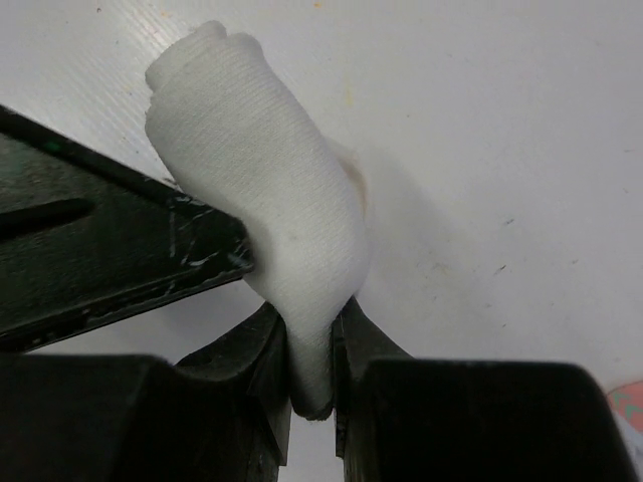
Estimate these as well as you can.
camera depth of point x=73, y=19: 269 millimeters
nearest to cam (point x=419, y=54|point x=183, y=98): point x=183, y=98
distance from camera to point x=338, y=236: 103 millimeters
